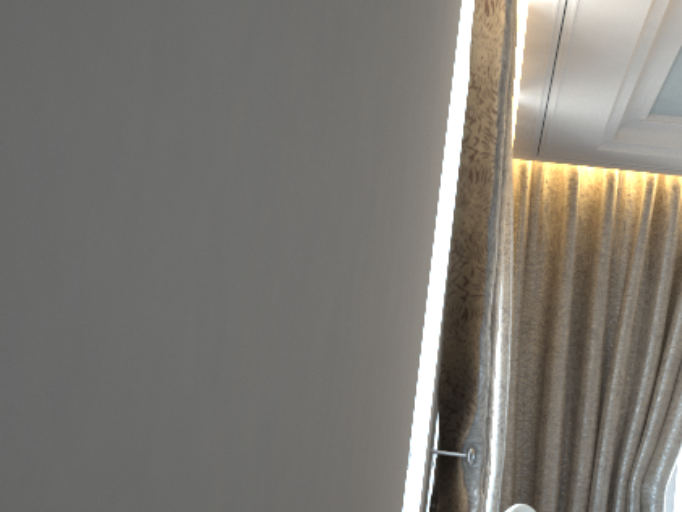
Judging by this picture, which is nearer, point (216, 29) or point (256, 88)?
point (216, 29)

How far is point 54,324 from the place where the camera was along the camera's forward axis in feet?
2.38

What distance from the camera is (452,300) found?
6.20 meters

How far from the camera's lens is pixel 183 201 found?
98 cm

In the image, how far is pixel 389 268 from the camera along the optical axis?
9.43ft

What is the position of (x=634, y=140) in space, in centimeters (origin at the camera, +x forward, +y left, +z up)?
(1161, -238, 94)

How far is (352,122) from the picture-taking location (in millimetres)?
1938

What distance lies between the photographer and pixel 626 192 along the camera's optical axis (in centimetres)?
1254

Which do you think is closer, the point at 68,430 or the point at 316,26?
the point at 68,430

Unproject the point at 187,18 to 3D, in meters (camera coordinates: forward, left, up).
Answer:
(0.93, 0.10, 0.15)

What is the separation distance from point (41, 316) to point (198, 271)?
36 centimetres

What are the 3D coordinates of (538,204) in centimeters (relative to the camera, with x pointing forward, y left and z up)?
(1253, -173, 45)

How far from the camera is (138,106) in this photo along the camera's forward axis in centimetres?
84

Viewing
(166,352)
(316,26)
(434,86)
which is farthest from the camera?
(434,86)

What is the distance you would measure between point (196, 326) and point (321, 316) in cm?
77

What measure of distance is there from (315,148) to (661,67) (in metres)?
8.69

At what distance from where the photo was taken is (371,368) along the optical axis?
2712 millimetres

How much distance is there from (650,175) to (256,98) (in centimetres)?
1152

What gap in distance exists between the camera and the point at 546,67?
9.50m

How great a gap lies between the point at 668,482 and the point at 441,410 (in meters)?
6.02

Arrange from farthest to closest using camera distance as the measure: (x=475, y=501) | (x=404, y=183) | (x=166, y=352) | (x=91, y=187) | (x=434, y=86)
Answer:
(x=475, y=501)
(x=434, y=86)
(x=404, y=183)
(x=166, y=352)
(x=91, y=187)

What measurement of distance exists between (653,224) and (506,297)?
2340 millimetres
